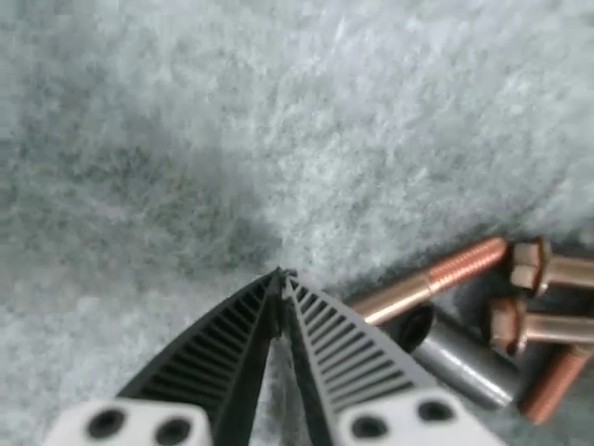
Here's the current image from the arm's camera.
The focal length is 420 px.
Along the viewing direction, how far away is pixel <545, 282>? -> Roughly 129 millimetres from the viewpoint.
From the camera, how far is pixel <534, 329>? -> 129 millimetres.
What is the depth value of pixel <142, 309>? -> Pixel <142, 309> sits about 136 millimetres away.
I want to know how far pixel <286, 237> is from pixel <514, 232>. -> Just about 76 millimetres.
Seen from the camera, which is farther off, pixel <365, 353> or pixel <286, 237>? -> Pixel <286, 237> is deeper.
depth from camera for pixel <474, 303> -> 141 millimetres, roughly.
